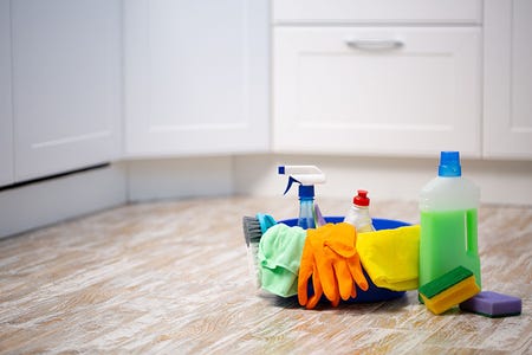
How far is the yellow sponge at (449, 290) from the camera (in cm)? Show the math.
Endpoints: (423, 303), (474, 276)
True span ≈ 10.2 cm
Span in pixels = √((474 − 423)² + (303 − 276)²) = 58 px
Focal length ≈ 1070 px
Distance = focal length × true span ÷ span in pixels = 1070 × 10.2 ÷ 58 = 188.2 cm
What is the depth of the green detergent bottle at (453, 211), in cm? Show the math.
Endpoints: (446, 151), (445, 273)
True span ≈ 21.7 cm
Span in pixels = √((446 − 445)² + (273 − 151)²) = 122 px
Distance = focal length × true span ÷ span in pixels = 1070 × 21.7 ÷ 122 = 190.3 cm
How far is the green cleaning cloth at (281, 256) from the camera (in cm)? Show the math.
Endpoints: (285, 224), (273, 294)
True span ≈ 12.9 cm
Span in pixels = √((285 − 273)² + (294 − 224)²) = 71 px
Distance = focal length × true span ÷ span in pixels = 1070 × 12.9 ÷ 71 = 194.4 cm
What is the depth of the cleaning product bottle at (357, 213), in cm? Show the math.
Endpoints: (359, 189), (359, 232)
True span ≈ 8.0 cm
Span in pixels = 232 − 189 = 43 px
Distance = focal length × true span ÷ span in pixels = 1070 × 8.0 ÷ 43 = 199.1 cm
